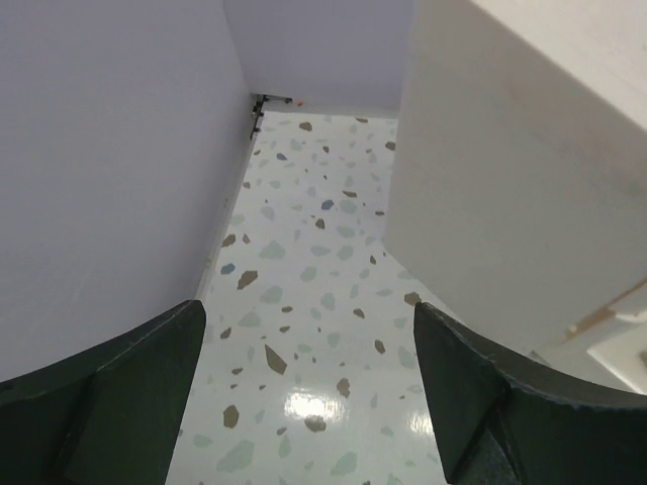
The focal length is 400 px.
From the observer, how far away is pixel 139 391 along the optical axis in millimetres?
97

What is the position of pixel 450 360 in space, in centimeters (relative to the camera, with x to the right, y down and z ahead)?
(3.3, 3.1, 10.7)

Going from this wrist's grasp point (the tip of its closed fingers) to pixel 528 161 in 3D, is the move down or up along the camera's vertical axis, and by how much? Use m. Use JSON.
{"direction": "up", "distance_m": 0.068}

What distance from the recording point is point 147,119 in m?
0.341

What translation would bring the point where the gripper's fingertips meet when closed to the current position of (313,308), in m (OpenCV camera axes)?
(-0.008, 0.038, 0.245)

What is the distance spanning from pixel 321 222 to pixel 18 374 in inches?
11.46

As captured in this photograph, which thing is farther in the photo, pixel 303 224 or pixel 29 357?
pixel 303 224

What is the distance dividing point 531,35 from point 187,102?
0.337 metres

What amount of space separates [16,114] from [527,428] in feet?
0.931

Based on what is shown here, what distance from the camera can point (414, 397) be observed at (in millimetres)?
348

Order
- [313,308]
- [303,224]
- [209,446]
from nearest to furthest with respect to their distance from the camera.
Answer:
[209,446] < [313,308] < [303,224]

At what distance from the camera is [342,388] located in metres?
0.355

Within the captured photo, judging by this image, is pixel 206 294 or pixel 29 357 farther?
pixel 206 294

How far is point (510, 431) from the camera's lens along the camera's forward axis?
74 millimetres

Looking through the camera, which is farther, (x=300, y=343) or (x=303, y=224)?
(x=303, y=224)

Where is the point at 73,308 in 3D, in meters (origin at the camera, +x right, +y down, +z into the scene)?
(-0.185, 0.045, 0.281)

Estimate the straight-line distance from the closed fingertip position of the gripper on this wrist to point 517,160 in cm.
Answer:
14.1

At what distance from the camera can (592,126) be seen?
0.543ft

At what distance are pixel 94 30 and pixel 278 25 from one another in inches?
9.81

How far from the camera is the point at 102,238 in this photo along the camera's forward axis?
0.303 metres

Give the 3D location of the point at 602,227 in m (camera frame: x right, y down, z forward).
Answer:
(0.134, -0.009, 0.192)

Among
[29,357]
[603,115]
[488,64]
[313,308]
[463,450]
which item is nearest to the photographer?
[463,450]

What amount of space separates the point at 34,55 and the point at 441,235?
11.60 inches

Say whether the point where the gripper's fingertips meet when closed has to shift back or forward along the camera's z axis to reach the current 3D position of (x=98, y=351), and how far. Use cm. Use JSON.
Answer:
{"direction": "back", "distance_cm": 5.3}

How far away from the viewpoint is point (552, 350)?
1.066ft

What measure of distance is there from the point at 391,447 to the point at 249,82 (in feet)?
1.586

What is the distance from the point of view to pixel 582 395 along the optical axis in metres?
0.065
